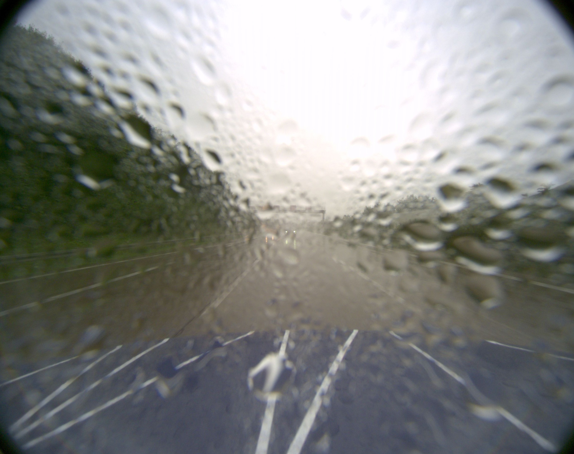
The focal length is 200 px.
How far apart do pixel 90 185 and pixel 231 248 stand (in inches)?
565

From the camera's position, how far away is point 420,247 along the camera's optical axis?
11.3m

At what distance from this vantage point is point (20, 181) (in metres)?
10.8

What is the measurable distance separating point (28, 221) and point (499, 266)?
22.2 m

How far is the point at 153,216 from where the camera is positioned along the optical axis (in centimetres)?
2047

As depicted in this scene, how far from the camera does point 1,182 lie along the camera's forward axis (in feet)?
38.2

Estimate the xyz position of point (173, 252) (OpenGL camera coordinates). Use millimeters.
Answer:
(-8532, -1735, -14978)

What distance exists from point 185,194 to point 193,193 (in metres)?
3.46

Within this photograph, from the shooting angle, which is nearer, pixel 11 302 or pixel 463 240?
pixel 11 302

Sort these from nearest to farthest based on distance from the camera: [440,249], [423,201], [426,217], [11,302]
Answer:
1. [11,302]
2. [440,249]
3. [426,217]
4. [423,201]

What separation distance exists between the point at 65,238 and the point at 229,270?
43.0 feet

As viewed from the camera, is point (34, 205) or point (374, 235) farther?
point (374, 235)

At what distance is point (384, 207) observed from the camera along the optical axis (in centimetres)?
6444

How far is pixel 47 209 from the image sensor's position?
1242cm

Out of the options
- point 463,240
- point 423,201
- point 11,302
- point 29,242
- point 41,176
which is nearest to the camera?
point 11,302

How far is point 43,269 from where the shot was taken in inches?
350

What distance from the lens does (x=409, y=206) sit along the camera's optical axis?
48970mm

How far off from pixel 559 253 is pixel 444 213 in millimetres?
21037

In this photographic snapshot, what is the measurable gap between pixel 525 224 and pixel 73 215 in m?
23.8

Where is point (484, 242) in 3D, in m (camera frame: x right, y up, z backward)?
(7.43, -0.49, -7.62)

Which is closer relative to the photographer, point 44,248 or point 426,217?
point 44,248

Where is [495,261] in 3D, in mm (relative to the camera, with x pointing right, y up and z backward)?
(7579, -1171, -7356)

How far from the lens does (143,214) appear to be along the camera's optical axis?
20.0 m
